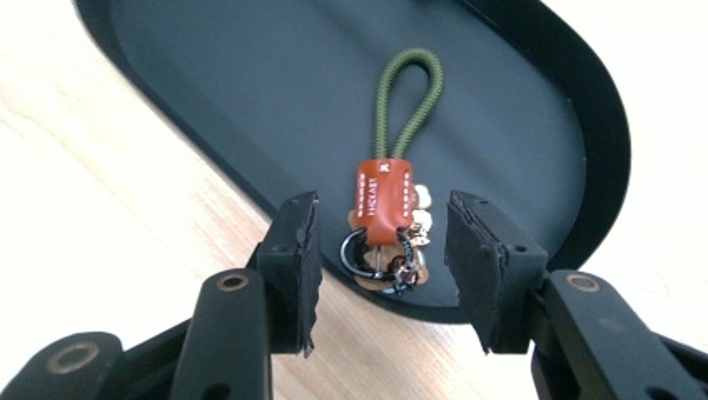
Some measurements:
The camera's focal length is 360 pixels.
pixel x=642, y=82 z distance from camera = 18.6 centimetres.
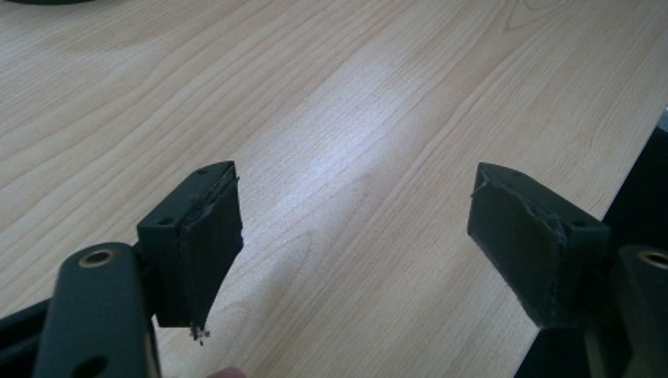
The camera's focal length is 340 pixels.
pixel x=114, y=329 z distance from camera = 5.2 centimetres.
